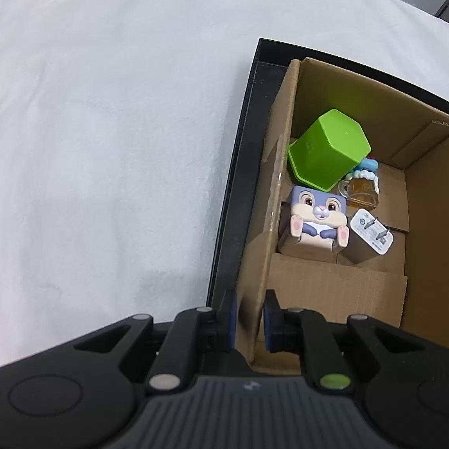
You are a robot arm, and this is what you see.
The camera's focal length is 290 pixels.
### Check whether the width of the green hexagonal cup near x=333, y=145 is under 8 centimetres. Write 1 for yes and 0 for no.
1

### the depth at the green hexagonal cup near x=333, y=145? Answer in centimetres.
Along the camera's viewing axis, the green hexagonal cup near x=333, y=145 is 19.8 centimetres out.

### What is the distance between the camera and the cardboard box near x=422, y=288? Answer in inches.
Looking through the camera, the cardboard box near x=422, y=288 is about 8.4 inches away.

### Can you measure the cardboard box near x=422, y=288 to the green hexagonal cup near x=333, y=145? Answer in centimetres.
The real-world distance between the cardboard box near x=422, y=288 and the green hexagonal cup near x=333, y=145 is approximately 14.0 centimetres.

